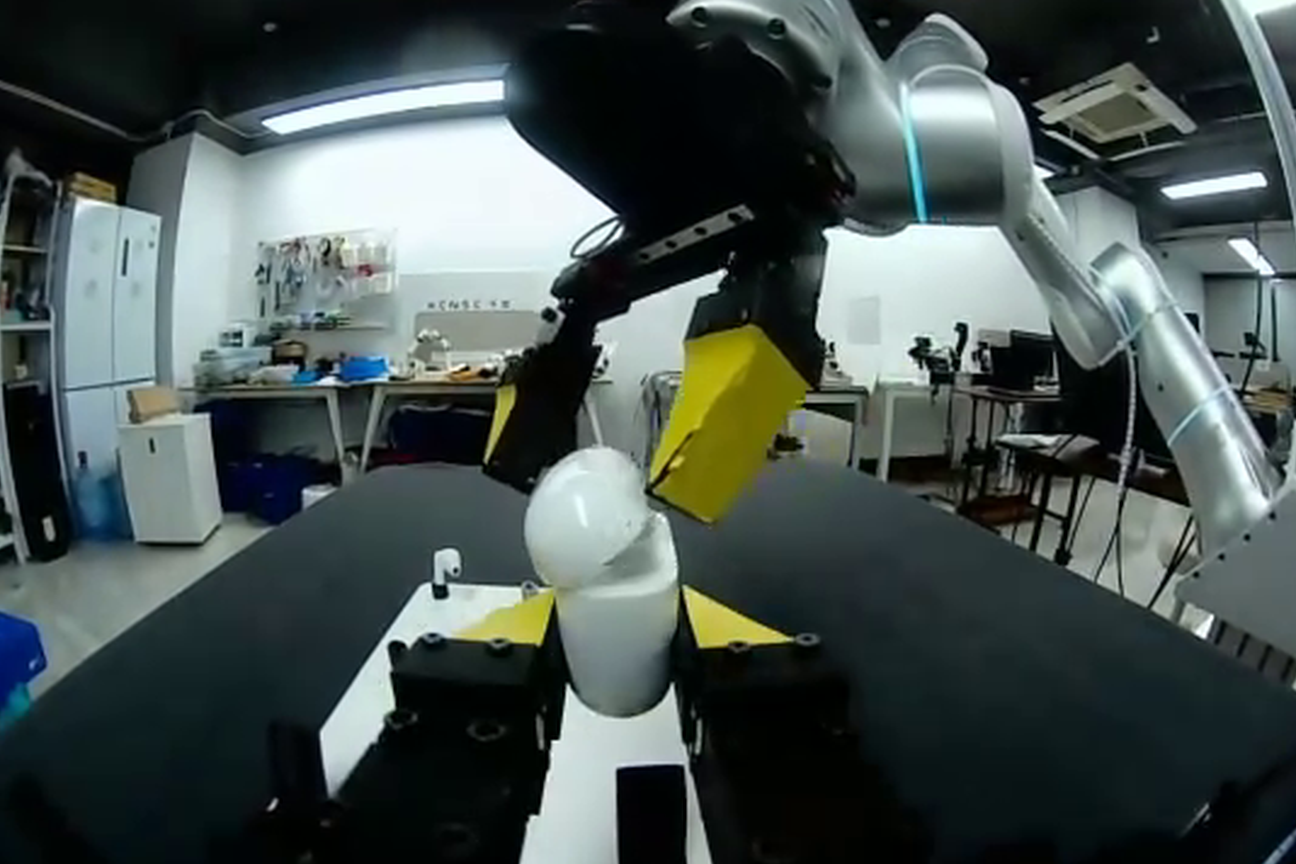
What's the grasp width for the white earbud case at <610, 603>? 27 mm
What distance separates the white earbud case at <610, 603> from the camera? 95 mm
